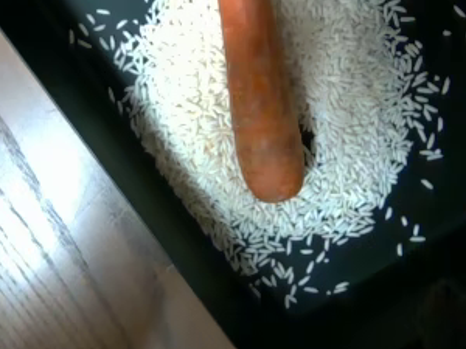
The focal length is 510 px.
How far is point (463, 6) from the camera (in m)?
0.218
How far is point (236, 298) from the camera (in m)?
0.247
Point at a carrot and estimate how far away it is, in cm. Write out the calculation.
Position in the image: (264, 121)
Edge pixels: (223, 47), (279, 39)
Apparent size = √((279 − 223)² + (47 − 39)²) = 57 px
True size ≈ 2.3 cm
Distance = focal length × true size ÷ apparent size = 510 × 2.3 ÷ 57 = 20.6 cm
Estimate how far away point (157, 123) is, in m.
0.239
